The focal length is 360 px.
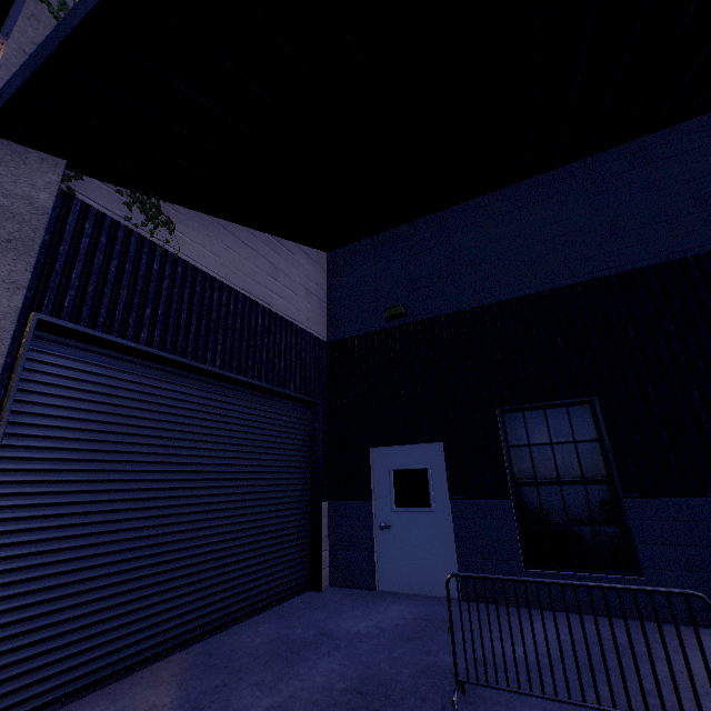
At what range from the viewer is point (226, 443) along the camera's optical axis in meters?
5.48

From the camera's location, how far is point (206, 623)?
4645mm

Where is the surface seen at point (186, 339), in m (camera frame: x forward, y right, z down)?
(4.97, -2.37, -0.23)

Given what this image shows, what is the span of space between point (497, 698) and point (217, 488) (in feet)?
13.2

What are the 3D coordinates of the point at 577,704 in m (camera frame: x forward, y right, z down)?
(2.75, 1.71, 2.70)

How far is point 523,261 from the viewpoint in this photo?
6758 mm

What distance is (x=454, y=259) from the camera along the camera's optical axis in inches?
294

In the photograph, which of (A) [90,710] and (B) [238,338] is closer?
(A) [90,710]

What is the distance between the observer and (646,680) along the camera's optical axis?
3352mm

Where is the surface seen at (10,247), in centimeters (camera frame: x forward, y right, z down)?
(325, -316, -99)

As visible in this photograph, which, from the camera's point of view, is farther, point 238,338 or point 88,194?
point 238,338

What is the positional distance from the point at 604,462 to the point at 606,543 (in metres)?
1.15

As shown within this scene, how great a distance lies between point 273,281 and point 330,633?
577 cm

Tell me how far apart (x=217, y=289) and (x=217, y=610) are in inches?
181

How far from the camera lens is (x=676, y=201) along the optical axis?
5848 millimetres

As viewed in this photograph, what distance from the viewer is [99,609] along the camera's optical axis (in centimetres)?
365

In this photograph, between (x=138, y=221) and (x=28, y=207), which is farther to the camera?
(x=138, y=221)

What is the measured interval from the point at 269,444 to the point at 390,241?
530 cm

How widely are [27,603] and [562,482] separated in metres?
6.68

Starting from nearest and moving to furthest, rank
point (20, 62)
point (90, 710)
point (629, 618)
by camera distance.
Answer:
point (90, 710)
point (20, 62)
point (629, 618)

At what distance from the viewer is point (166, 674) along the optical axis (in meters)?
3.76

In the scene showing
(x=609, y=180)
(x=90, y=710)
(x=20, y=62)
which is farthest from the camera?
(x=609, y=180)

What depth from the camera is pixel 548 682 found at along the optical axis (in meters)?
3.37
